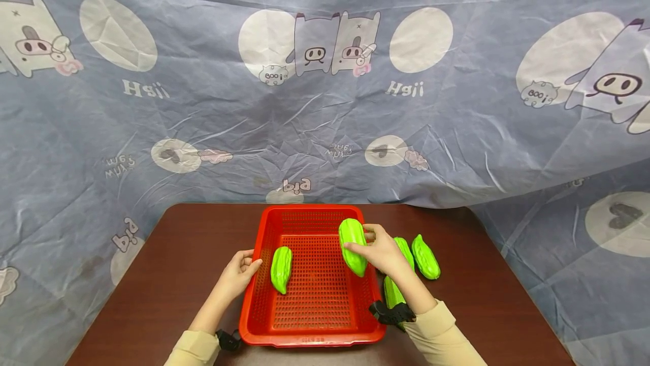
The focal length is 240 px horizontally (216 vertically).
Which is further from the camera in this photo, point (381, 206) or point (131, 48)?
point (381, 206)

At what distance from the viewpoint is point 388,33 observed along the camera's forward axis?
52.2 centimetres

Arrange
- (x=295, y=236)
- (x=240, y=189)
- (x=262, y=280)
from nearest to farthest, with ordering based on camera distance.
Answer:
(x=262, y=280)
(x=295, y=236)
(x=240, y=189)

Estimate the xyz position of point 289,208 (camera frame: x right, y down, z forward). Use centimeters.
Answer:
(-8.2, 7.9, 68.1)

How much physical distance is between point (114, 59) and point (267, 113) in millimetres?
325

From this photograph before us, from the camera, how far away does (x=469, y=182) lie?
56.8 centimetres

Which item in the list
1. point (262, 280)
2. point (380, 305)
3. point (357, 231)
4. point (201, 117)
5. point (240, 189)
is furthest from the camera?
point (240, 189)

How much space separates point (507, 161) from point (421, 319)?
1.228 feet

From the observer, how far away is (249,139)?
0.67 metres

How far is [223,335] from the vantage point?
42.0 centimetres

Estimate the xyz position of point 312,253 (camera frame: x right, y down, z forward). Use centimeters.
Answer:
(-1.5, 21.3, 65.2)

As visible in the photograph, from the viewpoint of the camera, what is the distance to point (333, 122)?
2.159 feet

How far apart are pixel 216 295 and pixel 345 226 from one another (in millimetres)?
275

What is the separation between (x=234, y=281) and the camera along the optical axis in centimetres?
45.1

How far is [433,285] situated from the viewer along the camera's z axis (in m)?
0.59

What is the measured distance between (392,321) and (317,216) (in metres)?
0.35

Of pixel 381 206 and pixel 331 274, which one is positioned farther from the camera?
pixel 381 206

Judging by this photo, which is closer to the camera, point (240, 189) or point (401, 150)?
point (401, 150)

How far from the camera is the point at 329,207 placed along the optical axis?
0.68m

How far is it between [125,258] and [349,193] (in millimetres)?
695

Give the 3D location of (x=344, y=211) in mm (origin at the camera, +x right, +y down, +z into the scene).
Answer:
(73, 85, 658)

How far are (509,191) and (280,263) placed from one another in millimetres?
537

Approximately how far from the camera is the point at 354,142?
2.372ft
